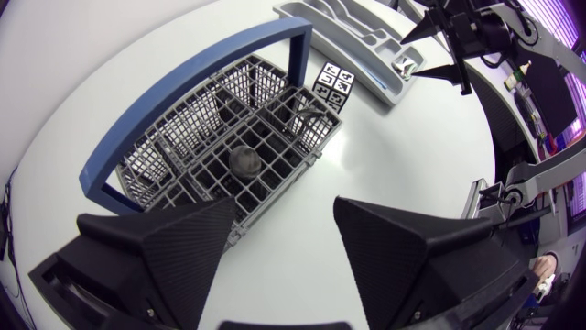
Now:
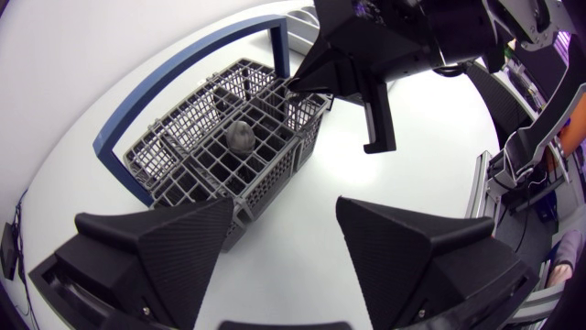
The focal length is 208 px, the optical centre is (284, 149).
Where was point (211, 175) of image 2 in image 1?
[210, 198]
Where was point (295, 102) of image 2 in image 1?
[306, 120]
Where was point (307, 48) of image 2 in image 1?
[321, 43]
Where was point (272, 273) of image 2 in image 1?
[262, 281]
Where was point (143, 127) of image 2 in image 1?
hidden
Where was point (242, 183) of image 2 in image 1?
[243, 211]
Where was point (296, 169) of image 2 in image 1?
[295, 180]
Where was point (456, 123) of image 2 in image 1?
[458, 144]
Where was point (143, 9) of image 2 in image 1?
out of view
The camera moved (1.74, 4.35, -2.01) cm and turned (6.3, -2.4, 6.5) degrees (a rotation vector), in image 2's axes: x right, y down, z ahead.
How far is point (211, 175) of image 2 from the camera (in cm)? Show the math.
In image 1: (210, 198)
Lens distortion: small
Without the rotation = (210, 198) rotated by (-6.3, 2.4, -6.5) degrees = (225, 230)
Disparity in y = 230 - 175 = 55 px
Pixels from centre = 230 - 149 = 81 px
Depth = (focal length * move down - pixels from centre * move ahead) / disparity = (208 * 4.35 - 81 * (-2.01)) / 55 = (904.8 - (-162.81)) / 55 = 1067.61 / 55 = 19.4 cm
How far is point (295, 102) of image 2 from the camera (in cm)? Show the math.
In image 1: (306, 120)
Lens distortion: small
Without the rotation = (306, 120) rotated by (-6.3, 2.4, -6.5) degrees = (312, 140)
Disparity in y = 140 - 102 = 38 px
Pixels from centre = 140 - 149 = -9 px
Depth = (focal length * move down - pixels from centre * move ahead) / disparity = (208 * 4.35 - (-9) * (-2.01)) / 38 = (904.8 - 18.09) / 38 = 886.71 / 38 = 23.3 cm
